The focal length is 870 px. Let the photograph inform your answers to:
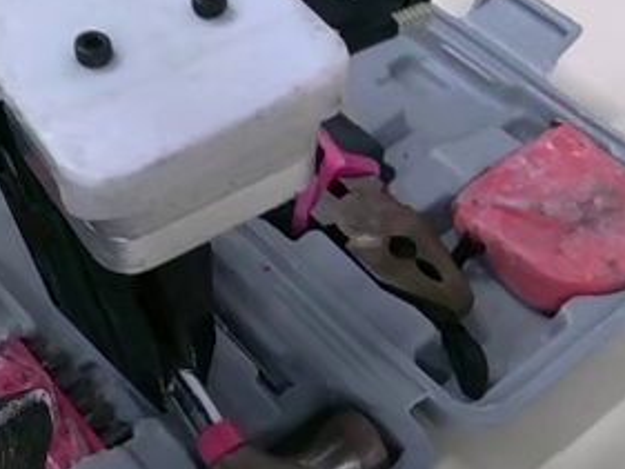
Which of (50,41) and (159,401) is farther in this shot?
(159,401)

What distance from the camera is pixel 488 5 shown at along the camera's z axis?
0.330m

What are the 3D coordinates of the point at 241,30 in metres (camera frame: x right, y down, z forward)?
(-0.011, -0.030, 0.133)

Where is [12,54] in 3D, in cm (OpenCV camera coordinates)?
(-4.4, -2.6, 12.9)

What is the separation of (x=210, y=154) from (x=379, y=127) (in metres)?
0.189

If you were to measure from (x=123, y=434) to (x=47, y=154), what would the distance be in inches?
5.11

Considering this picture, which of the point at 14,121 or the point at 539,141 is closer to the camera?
the point at 14,121

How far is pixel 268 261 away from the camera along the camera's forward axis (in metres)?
0.267

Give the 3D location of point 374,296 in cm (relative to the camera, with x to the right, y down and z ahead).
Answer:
(1.9, 1.9, 26.0)

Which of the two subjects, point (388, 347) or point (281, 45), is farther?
point (388, 347)

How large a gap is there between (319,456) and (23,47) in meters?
0.135

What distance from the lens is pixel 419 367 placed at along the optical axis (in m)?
0.245

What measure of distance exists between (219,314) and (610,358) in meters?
0.118

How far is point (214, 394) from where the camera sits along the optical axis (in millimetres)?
239

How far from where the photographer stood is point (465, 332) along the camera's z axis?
257 mm

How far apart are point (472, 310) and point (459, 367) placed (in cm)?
2.3

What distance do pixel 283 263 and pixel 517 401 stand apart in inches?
3.19

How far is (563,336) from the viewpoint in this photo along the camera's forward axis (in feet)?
0.826

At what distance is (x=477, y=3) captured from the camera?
0.331 metres

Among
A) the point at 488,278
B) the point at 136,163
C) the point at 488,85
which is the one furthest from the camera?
the point at 488,85

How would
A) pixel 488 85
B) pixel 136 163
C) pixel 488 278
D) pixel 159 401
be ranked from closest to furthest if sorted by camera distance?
pixel 136 163 → pixel 159 401 → pixel 488 278 → pixel 488 85

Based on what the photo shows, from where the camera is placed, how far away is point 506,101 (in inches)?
12.50

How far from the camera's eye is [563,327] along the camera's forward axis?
25.7 centimetres
